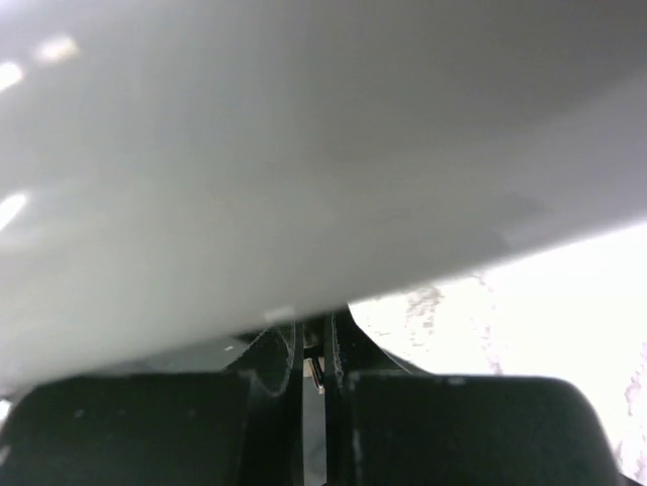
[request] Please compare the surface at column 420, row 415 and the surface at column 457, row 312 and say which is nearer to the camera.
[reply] The surface at column 420, row 415
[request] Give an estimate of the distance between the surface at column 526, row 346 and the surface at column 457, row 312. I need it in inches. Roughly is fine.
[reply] ~2 in
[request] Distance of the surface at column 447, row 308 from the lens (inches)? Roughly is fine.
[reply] ~10 in
